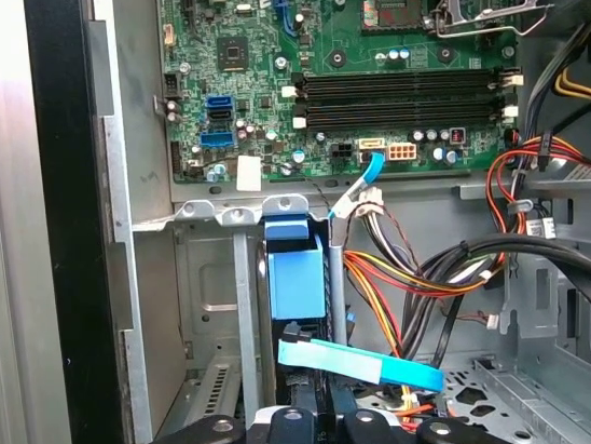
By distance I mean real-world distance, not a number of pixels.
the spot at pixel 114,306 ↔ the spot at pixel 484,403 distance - 23.9 cm
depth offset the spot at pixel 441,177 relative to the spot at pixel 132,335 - 16.3 cm
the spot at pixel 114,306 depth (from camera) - 14.9 cm
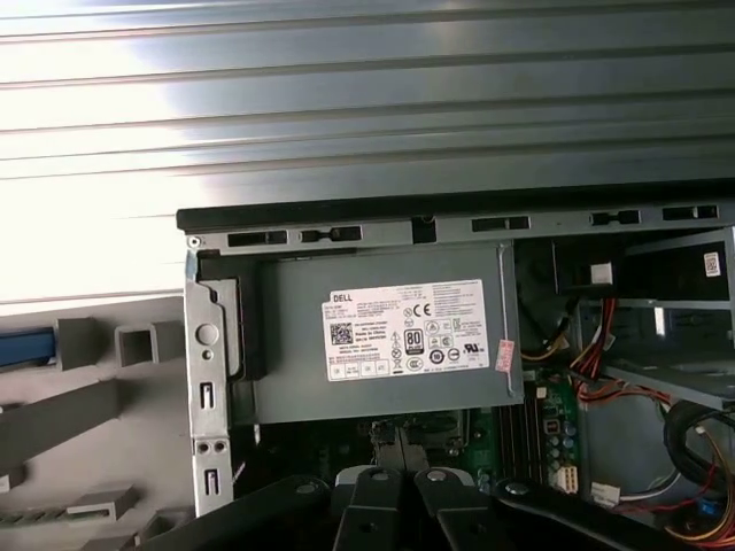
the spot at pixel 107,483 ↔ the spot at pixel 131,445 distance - 3.5 cm
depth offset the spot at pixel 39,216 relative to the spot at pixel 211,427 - 17.1 cm
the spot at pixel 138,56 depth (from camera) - 37.4 cm
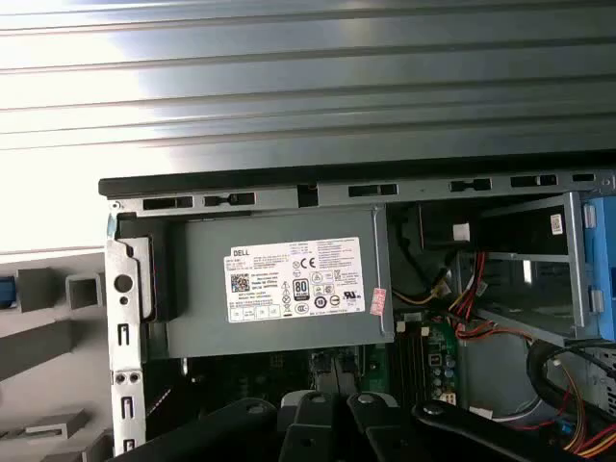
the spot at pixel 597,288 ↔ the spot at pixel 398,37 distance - 29.3 cm
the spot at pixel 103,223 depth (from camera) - 36.9 cm
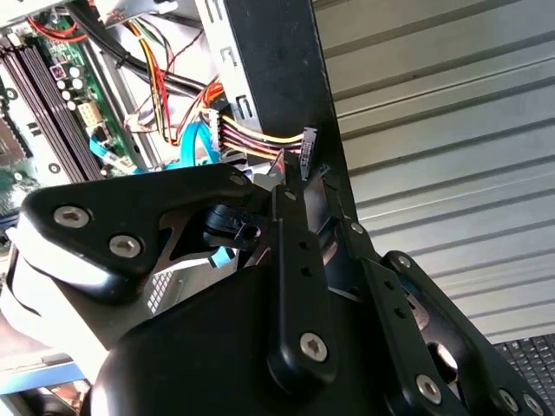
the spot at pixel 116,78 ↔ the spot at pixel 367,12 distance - 23.5 cm
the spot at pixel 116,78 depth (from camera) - 31.8 cm
